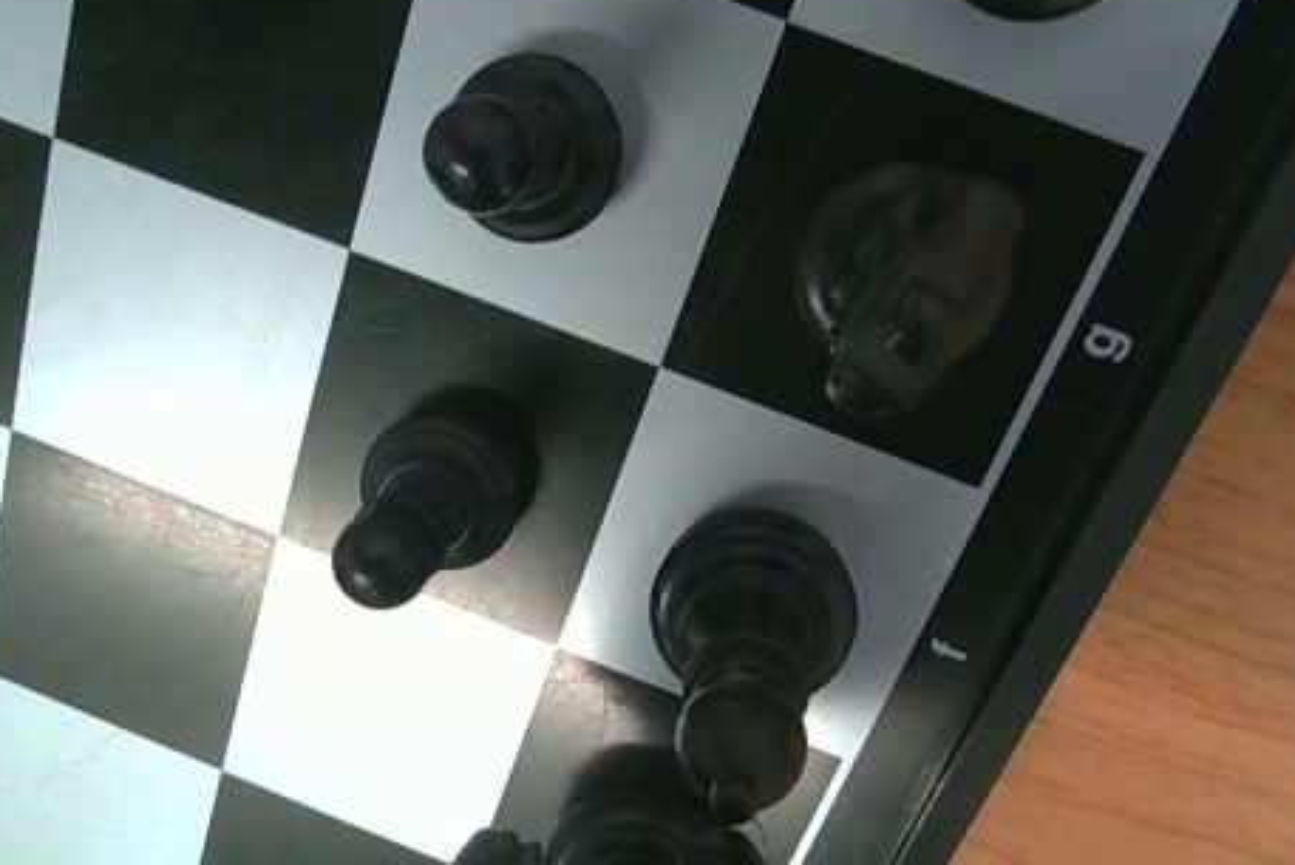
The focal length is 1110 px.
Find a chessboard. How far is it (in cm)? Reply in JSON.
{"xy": [83, 262], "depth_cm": 11.1}
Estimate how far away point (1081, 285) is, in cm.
9.6
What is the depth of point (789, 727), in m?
0.080
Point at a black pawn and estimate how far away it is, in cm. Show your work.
Pixel: (449, 475)
Endpoints: (391, 426), (466, 566)
Apparent size = √((466 − 391)² + (566 − 426)²) = 159 px
Actual size ≈ 1.5 cm
Depth = focal length × actual size / apparent size = 1110 × 1.5 / 159 = 10.5 cm
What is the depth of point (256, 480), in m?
0.116
